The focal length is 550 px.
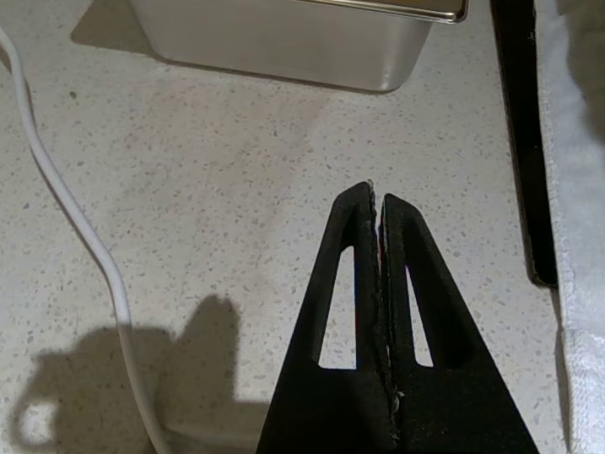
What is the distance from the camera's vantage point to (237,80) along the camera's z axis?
41.3 cm

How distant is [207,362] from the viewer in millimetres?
293

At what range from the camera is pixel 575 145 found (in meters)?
0.381

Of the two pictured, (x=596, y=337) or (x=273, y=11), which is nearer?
(x=596, y=337)

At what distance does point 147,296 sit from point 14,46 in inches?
9.54

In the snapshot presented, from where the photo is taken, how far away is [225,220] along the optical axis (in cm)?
34.3

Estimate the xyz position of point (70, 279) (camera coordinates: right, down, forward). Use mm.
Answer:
(-133, 30, 317)

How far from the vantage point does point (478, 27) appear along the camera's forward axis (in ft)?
1.522

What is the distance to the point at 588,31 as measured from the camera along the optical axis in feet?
1.465

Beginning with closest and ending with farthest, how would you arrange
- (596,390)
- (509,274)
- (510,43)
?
1. (596,390)
2. (509,274)
3. (510,43)

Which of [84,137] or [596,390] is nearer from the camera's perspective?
[596,390]

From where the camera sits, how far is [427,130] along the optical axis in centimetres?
39.5

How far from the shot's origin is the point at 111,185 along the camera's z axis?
1.160 ft

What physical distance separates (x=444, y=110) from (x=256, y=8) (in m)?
0.156

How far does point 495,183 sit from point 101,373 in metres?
0.272

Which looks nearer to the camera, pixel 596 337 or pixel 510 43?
pixel 596 337

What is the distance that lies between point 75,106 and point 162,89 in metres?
0.061

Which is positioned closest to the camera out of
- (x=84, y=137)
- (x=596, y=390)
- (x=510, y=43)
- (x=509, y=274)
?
(x=596, y=390)

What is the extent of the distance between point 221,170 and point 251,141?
33 millimetres

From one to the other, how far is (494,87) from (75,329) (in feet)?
1.122

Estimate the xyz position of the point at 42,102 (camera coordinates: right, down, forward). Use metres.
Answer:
(-0.183, -0.088, 0.391)

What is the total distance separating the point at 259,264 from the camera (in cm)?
32.7

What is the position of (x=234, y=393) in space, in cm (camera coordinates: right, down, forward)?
(-3.5, 8.6, 28.4)
